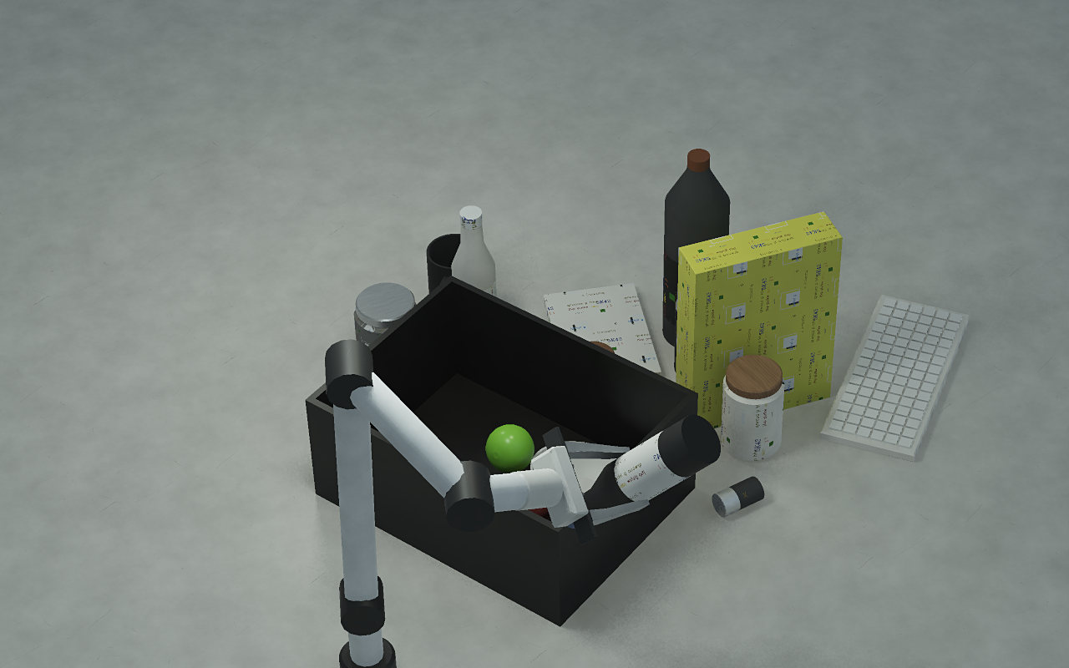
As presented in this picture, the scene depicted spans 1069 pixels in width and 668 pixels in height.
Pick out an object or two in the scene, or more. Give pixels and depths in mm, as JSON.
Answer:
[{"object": "box", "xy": [760, 308], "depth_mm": 3303}, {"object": "keyboard", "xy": [895, 377], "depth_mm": 3463}]

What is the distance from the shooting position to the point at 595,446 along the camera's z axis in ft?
9.494

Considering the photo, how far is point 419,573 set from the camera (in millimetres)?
3233

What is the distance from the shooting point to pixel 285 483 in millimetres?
3359

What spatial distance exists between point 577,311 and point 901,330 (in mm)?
454

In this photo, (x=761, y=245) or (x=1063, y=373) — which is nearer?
(x=761, y=245)

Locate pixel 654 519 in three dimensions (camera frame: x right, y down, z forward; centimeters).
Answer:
(15.4, 23.9, 326.8)

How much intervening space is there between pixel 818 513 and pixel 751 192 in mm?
671

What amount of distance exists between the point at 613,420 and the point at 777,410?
0.708 ft

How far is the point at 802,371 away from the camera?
3.408 m

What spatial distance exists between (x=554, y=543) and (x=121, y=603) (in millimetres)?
570

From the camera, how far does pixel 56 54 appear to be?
4.101 m

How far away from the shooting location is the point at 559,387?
11.090 feet

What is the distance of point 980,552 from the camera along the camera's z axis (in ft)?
10.630

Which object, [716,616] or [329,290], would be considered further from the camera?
[329,290]

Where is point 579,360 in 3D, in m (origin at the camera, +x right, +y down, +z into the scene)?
(0.059, 0.034, 3.322)

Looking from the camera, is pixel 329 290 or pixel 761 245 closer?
pixel 761 245

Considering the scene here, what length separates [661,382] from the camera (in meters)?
3.242
